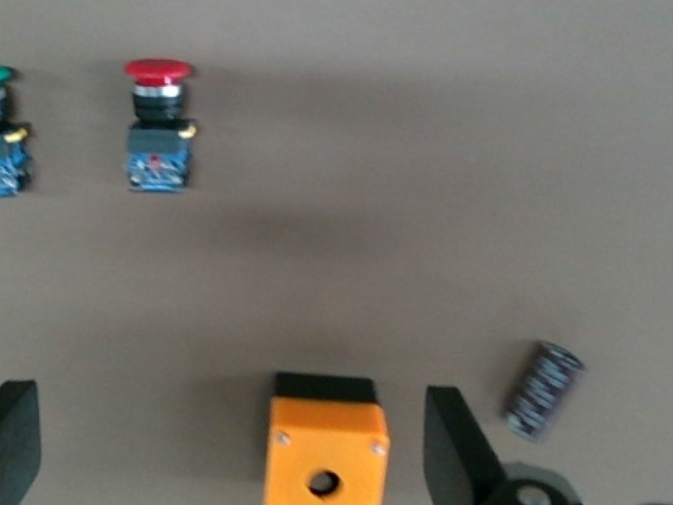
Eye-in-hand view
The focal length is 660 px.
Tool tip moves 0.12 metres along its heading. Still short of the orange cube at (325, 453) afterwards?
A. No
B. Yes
B.
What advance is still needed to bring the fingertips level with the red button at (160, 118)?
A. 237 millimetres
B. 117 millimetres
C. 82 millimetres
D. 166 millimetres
A.
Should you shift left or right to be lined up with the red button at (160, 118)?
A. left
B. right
A.
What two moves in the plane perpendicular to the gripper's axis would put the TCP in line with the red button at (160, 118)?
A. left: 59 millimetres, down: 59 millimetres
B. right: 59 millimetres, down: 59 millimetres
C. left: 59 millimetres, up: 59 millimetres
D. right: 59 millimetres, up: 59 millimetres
C.
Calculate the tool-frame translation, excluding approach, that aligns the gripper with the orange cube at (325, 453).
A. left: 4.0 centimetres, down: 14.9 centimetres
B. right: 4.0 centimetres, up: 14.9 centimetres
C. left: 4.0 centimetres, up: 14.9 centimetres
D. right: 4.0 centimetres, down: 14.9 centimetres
D.
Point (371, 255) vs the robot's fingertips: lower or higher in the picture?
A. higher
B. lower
A.
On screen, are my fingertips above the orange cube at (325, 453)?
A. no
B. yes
B.
